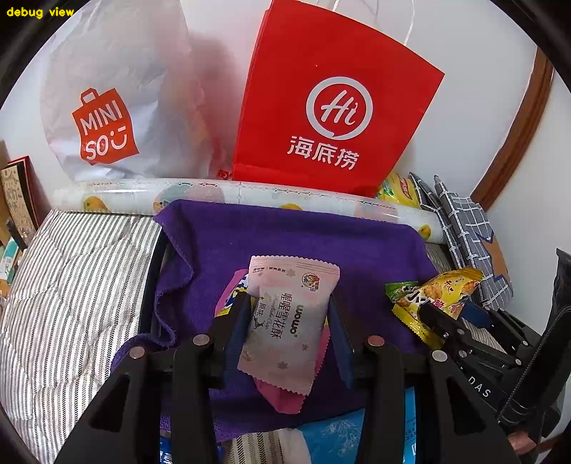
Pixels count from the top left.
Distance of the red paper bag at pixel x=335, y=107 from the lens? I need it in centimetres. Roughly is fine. About 22 cm
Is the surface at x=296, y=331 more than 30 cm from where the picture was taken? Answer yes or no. No
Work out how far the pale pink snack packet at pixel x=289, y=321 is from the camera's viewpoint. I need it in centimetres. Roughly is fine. About 11 cm
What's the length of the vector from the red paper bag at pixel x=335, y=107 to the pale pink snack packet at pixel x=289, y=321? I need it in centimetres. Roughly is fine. About 24 cm
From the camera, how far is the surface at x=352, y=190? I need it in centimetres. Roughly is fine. About 31 cm
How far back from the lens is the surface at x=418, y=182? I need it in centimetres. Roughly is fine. About 42 cm
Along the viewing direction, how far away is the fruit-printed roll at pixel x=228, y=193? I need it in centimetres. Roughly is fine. About 23 cm
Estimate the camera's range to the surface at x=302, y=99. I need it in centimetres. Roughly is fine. About 21 cm
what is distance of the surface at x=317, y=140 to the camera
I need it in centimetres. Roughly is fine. About 26 cm
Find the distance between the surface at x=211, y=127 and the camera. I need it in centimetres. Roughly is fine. About 26 cm
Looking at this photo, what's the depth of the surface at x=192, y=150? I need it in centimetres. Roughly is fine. About 23 cm
